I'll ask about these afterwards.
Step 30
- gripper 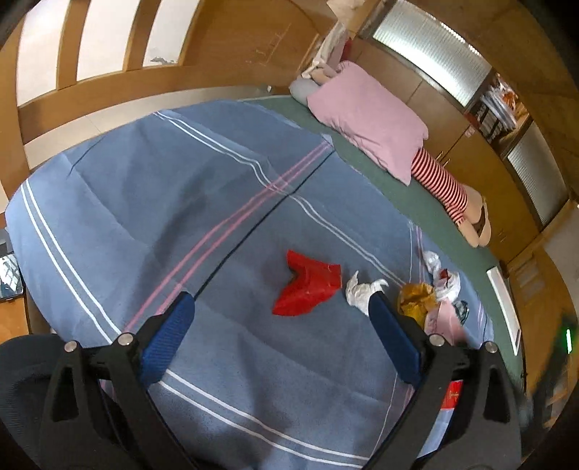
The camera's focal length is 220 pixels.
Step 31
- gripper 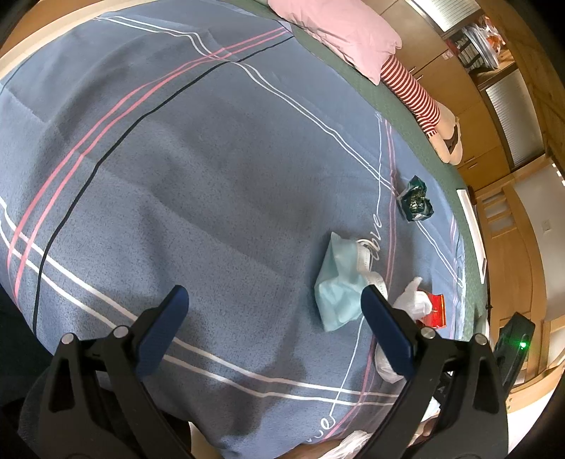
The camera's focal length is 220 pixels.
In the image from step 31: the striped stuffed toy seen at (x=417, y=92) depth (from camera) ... 66.8 cm
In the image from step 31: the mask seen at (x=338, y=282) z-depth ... 16.3 cm
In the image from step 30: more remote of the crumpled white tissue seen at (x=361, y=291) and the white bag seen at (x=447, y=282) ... the white bag
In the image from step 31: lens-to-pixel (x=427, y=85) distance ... 82.2 cm
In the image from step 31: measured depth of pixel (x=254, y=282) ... 15.7 cm
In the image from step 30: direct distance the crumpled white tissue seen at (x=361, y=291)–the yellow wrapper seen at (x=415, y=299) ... 8.2 cm
